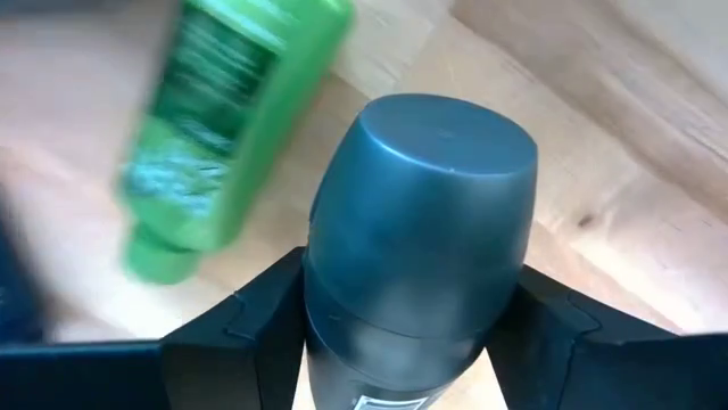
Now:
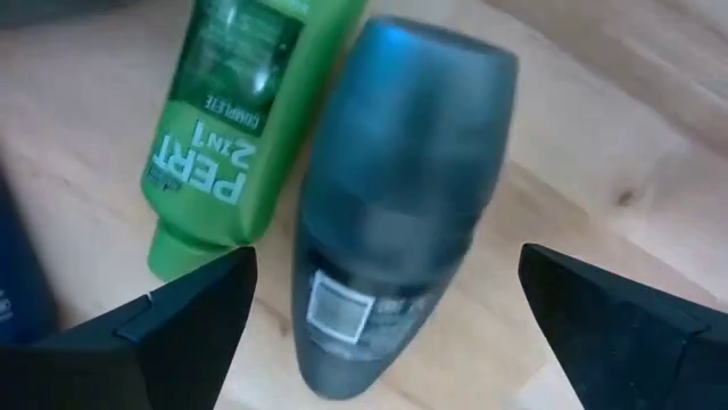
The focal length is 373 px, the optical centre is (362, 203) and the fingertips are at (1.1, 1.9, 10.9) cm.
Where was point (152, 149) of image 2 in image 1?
[129, 155]
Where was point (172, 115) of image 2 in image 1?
[149, 129]
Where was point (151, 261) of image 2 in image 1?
[130, 256]
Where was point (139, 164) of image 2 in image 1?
[111, 158]
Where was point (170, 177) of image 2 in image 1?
[146, 186]
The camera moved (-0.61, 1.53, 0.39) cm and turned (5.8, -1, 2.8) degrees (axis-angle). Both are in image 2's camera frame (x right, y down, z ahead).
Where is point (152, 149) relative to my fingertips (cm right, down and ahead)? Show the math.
Match in image 1: (129, 155)
Lens distortion: small
With the camera's turn undone = (129, 155) rotated by (-5.8, 1, -2.8) degrees = (138, 204)
Parallax in y = 204 - 149 = 55 px
Pixels from centre = 204 - 203 = 1 px
Depth = (focal length × move down - pixels from centre × move ahead) / parallax = (373 × 1.53 - 1 × 0.39) / 55 = (570.69 - 0.39) / 55 = 570.3 / 55 = 10.4 cm
Right of the camera = (x - centre x) × depth / focal length = (152 - 362) × 10.4 / 373 = -5.9 cm
Down from the camera = (y - centre y) × depth / focal length = (149 - 203) × 10.4 / 373 = -1.5 cm
From the fingertips = (right, down, depth) - fingertips = (-5.9, -1.5, 10.4) - (1.1, 1.9, 10.9) = (-7.0, -3.4, -0.5) cm
Between the fingers? no
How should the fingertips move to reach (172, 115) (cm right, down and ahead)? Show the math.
Match in image 1: (149, 129)
Lens distortion: small
With the camera's turn undone = (149, 129) rotated by (-5.8, 1, -2.8) degrees = (158, 178)
Parallax in y = 178 - 115 = 63 px
Pixels from centre = 178 - 203 = -25 px
Depth = (focal length × move down - pixels from centre × move ahead) / parallax = (373 × 1.53 - (-25) × 0.39) / 63 = (570.69 - (-9.75)) / 63 = 580.44 / 63 = 9.2 cm
Right of the camera = (x - centre x) × depth / focal length = (172 - 362) × 9.2 / 373 = -4.7 cm
Down from the camera = (y - centre y) × depth / focal length = (115 - 203) × 9.2 / 373 = -2.2 cm
From the fingertips = (right, down, depth) - fingertips = (-4.7, -2.2, 9.2) - (1.1, 1.9, 10.9) = (-5.8, -4.1, -1.7) cm
Between the fingers? no
